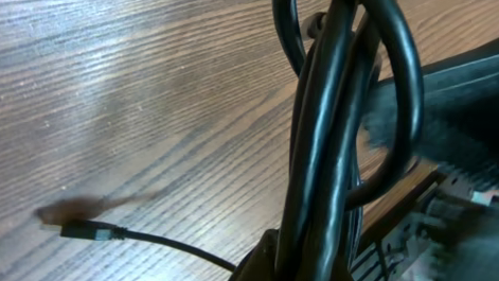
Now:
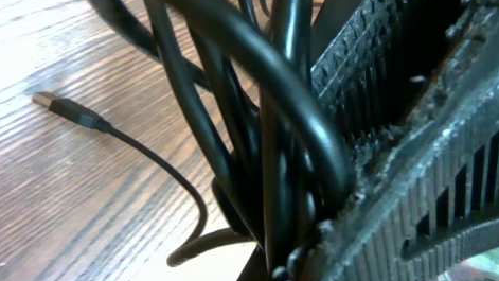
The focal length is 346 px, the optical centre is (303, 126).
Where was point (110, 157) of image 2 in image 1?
[176, 112]
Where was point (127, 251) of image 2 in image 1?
[169, 206]
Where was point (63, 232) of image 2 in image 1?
[119, 173]
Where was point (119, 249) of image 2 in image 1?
[163, 202]
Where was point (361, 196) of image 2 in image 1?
moved
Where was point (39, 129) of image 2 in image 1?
[122, 70]
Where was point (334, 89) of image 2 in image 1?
moved
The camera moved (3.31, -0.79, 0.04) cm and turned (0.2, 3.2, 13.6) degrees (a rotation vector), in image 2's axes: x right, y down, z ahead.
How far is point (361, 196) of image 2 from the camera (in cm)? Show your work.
In image 1: it moved, so can't triangulate
Estimated depth ~ 4.8 cm
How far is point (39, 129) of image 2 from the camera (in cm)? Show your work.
In image 1: (122, 70)
Lens distortion: small
Without the rotation = (122, 70) rotated by (-0.2, -3.2, -13.6) degrees = (89, 117)
Shift in x = 89 - 39 = 50 px
Pixels from centre = 89 - 303 = -214 px
Depth = (focal length * move right - pixels from centre * move ahead) / shift = (346 * 3.31 - (-214) * 0.04) / 50 = (1145.26 - (-8.56)) / 50 = 1153.82 / 50 = 23.1 cm
